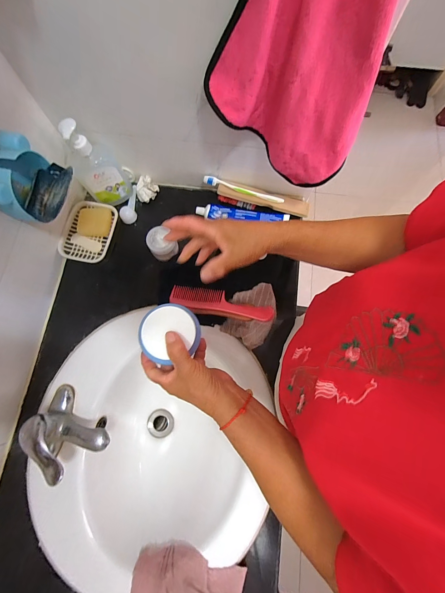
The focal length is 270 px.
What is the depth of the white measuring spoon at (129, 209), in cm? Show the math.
Opposite edges: (132, 186), (134, 223)
Real size across the line of sight: about 8.6 cm
Size in pixels = sqrt((134 - 132)^2 + (223 - 186)^2) = 37 px
Distance = focal length * real size / size in pixels = 270 * 8.6 / 37 = 62.8 cm
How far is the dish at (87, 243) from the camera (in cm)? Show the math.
Opposite edges: (96, 202), (77, 261)
Real size across the line of sight: about 13.6 cm
Size in pixels = sqrt((96 - 77)^2 + (261 - 202)^2) = 62 px
Distance = focal length * real size / size in pixels = 270 * 13.6 / 62 = 59.2 cm
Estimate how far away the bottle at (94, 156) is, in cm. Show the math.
Opposite edges: (60, 121), (121, 203)
Real size across the line of sight: about 20.3 cm
Size in pixels = sqrt((121 - 60)^2 + (203 - 121)^2) = 102 px
Distance = focal length * real size / size in pixels = 270 * 20.3 / 102 = 53.7 cm
